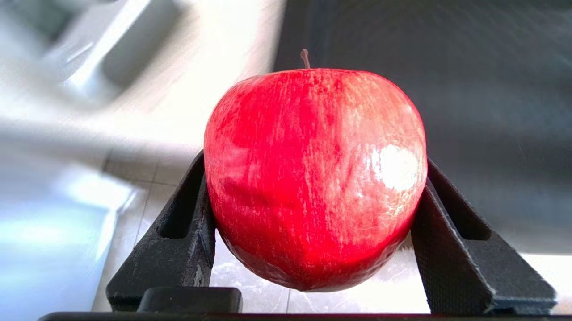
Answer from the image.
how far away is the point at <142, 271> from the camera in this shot 7 cm
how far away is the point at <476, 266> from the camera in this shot 7 cm
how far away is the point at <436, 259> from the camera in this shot 8 cm
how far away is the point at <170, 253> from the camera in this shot 7 cm
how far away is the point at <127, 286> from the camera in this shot 6 cm
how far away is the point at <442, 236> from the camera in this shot 8 cm
